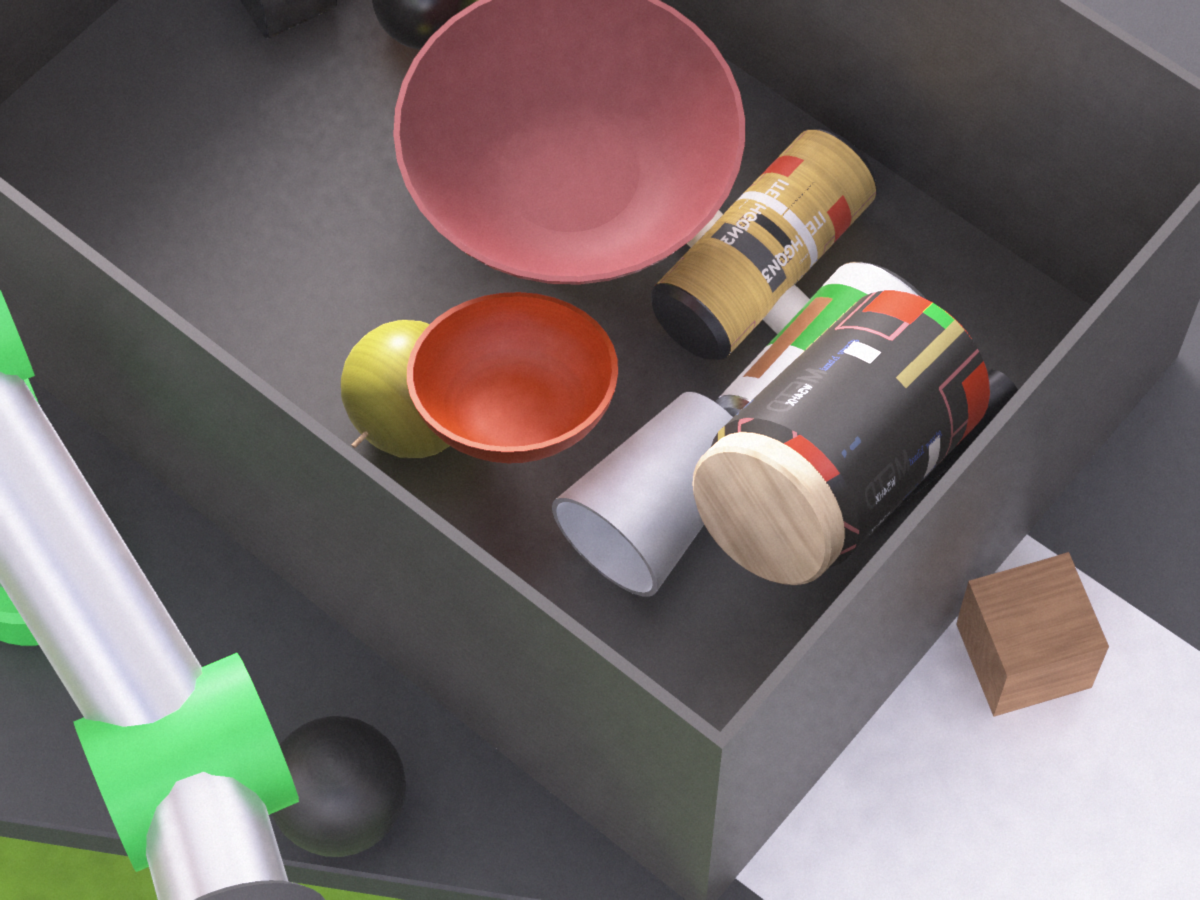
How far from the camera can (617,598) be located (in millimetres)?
1367

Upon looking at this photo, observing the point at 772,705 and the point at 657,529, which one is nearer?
the point at 772,705

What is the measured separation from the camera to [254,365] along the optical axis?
4.691ft

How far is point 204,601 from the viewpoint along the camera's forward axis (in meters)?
1.370

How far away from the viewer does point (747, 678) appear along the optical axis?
1347mm

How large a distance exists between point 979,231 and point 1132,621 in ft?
0.782

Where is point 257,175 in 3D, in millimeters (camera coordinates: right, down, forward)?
(-188, -151, 1485)

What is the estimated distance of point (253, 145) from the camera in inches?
58.82

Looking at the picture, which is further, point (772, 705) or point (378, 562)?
point (378, 562)

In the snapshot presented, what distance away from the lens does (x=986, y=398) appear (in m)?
1.292

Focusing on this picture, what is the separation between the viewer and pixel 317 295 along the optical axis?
1.450 metres

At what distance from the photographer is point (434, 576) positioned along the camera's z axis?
119.7cm

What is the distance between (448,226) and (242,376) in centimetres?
19.4

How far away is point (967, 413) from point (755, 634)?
0.166m

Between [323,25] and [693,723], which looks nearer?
[693,723]

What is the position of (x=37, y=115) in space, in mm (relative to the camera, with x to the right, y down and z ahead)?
(-313, -186, 1503)

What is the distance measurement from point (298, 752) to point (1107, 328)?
0.423 metres

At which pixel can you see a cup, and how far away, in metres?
[643,497], 1.321 metres
